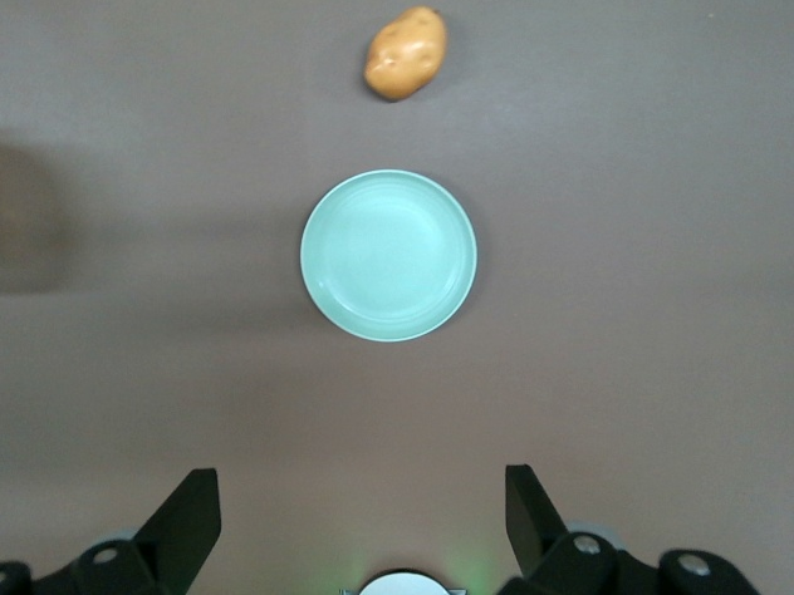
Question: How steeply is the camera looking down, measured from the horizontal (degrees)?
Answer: 74 deg.

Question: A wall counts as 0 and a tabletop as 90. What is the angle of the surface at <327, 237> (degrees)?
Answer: 78 deg.

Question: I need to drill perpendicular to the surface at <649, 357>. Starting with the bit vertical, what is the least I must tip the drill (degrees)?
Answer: 0 deg.

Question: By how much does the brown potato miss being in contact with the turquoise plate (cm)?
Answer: 7.2 centimetres.

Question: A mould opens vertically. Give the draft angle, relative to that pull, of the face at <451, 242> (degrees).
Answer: 77 deg.

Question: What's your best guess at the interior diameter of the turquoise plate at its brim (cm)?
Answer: 18.4 centimetres.

